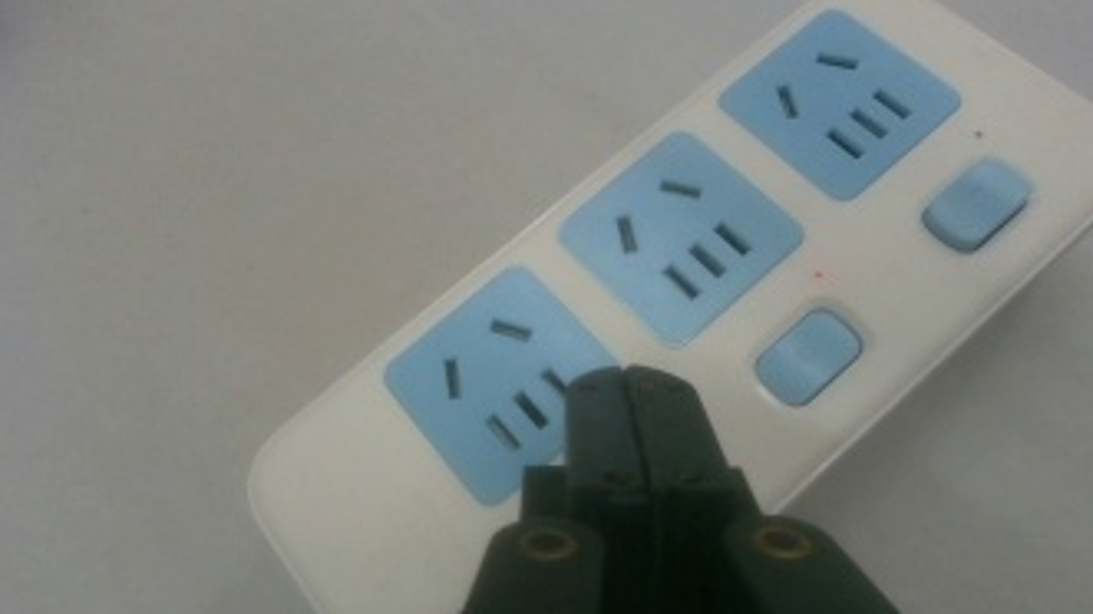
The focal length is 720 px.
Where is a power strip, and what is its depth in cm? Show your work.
Pixel: (797, 242)
Edge pixels: (576, 192), (808, 480)
Size in the image = √((808 − 576)² + (480 − 192)²) = 370 px
Real size ≈ 6.9 cm
Depth = focal length × real size / size in the image = 720 × 6.9 / 370 = 13.4 cm
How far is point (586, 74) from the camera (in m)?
0.18
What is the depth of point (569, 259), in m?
0.14
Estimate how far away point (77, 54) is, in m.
0.21
